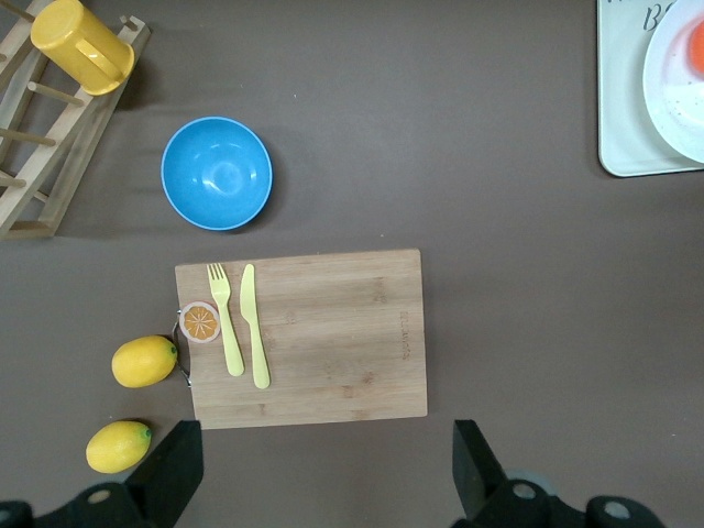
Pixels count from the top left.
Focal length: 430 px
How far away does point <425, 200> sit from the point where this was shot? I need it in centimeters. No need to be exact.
57 centimeters
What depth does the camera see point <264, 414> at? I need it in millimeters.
602 millimeters
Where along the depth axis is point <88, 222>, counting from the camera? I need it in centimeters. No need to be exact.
58 centimeters
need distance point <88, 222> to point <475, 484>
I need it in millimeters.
620 millimeters
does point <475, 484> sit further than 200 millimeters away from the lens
No
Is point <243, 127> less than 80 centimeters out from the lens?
Yes
